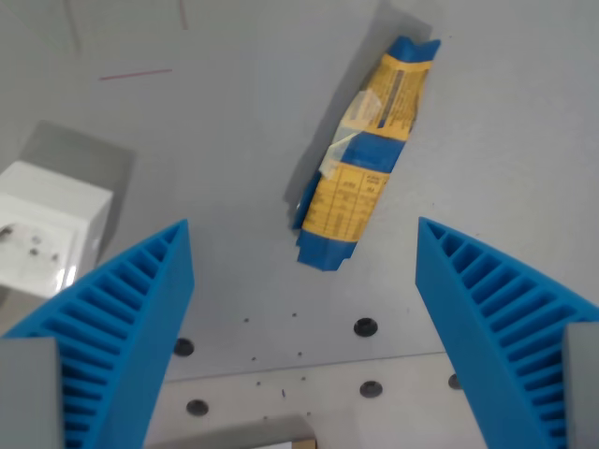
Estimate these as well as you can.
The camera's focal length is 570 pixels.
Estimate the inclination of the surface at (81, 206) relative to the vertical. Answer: ~5 deg.
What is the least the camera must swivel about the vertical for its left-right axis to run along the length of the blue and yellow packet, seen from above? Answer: ~67 deg.
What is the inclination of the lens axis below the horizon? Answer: ~65 deg.
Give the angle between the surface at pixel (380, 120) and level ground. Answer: ~22 deg.
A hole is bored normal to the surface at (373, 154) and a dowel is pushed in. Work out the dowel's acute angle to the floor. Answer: ~78 deg.
